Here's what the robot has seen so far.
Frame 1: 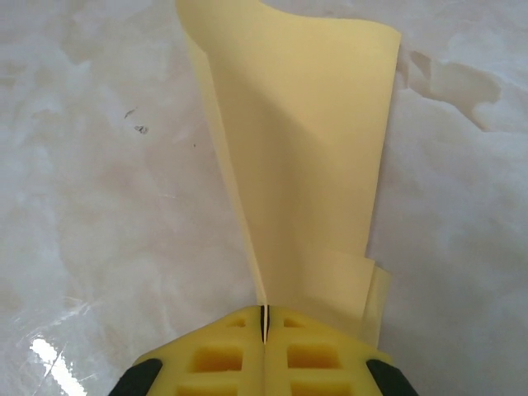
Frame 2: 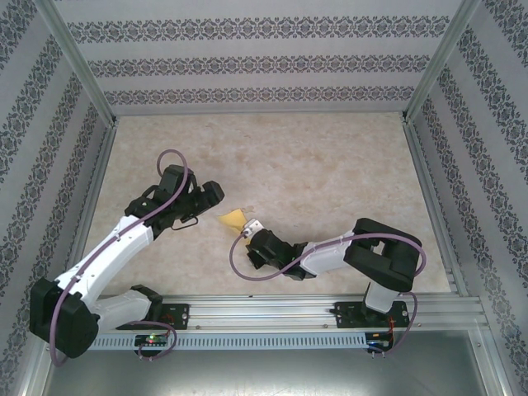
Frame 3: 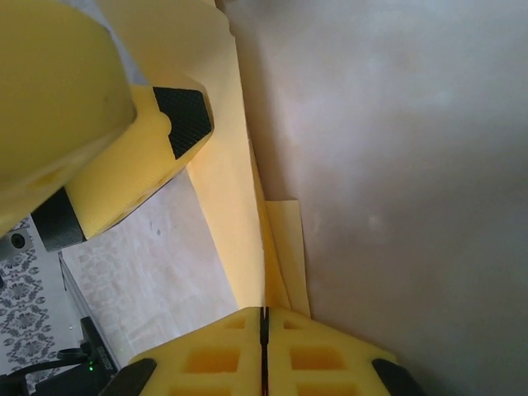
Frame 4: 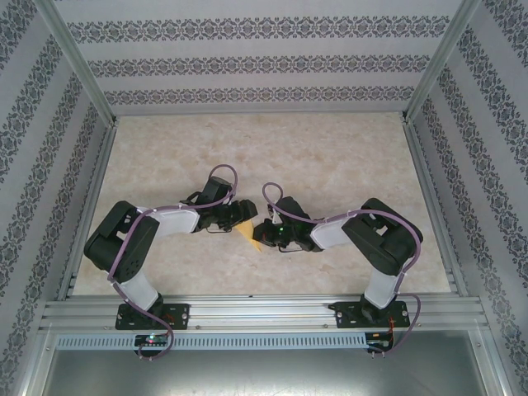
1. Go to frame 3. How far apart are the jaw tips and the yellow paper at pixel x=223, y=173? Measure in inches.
1.8 inches.
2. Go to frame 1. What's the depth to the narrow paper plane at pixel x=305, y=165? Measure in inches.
4.7 inches.
